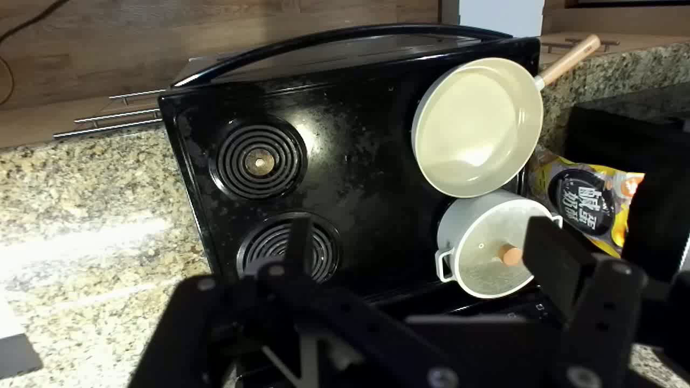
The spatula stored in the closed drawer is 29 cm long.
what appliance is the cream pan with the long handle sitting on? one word Stove
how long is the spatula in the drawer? The spatula in the drawer is 29 cm long.
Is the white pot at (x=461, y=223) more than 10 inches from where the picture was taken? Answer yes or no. yes
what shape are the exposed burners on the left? round, coiled spirals
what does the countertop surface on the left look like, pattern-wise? It has a speckled, granite-like pattern in beige, brown and grey.
